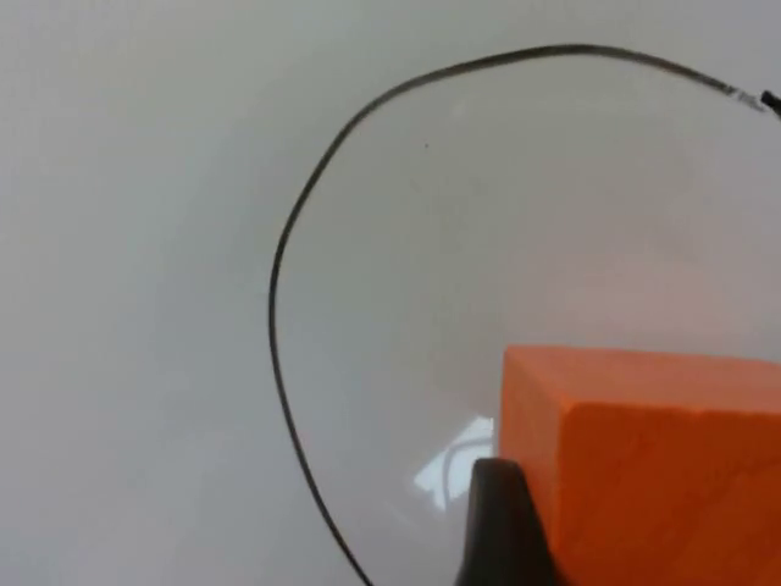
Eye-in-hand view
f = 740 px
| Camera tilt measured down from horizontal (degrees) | 78 |
